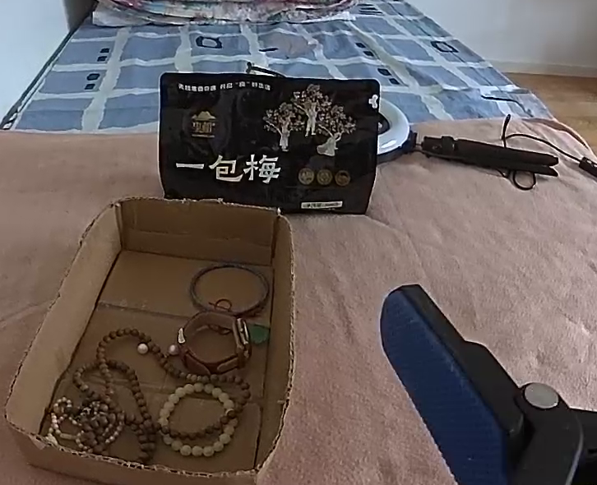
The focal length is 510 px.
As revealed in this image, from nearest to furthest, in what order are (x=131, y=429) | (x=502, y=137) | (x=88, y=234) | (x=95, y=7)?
(x=131, y=429)
(x=88, y=234)
(x=502, y=137)
(x=95, y=7)

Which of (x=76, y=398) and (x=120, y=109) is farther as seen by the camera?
(x=120, y=109)

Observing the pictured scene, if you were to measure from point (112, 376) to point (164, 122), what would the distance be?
271 millimetres

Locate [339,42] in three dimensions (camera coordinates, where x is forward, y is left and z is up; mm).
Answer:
(1104, -107, 449)

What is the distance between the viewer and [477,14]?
70.36 inches

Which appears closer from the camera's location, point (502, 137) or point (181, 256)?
point (181, 256)

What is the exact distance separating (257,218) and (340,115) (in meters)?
0.150

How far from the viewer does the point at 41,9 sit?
2.860 ft

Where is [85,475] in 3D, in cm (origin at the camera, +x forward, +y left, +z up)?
(29.3, 12.8, -16.2)

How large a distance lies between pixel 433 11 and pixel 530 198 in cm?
138.6

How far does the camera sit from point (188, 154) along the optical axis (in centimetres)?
52.1

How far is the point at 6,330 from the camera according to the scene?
0.386 m

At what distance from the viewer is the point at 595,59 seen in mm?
2012

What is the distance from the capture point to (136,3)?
107.5cm

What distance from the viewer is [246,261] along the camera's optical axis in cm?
49.3

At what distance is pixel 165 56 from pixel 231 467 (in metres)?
0.863

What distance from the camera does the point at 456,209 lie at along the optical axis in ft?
1.982

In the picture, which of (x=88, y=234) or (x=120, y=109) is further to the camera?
(x=120, y=109)

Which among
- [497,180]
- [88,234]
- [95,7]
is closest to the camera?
[88,234]

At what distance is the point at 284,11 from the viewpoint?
119.1 centimetres

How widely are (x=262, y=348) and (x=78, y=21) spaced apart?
1.145 metres

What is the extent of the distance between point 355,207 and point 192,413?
305mm

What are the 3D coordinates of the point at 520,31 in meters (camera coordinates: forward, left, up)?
(1.868, -0.986, 0.804)
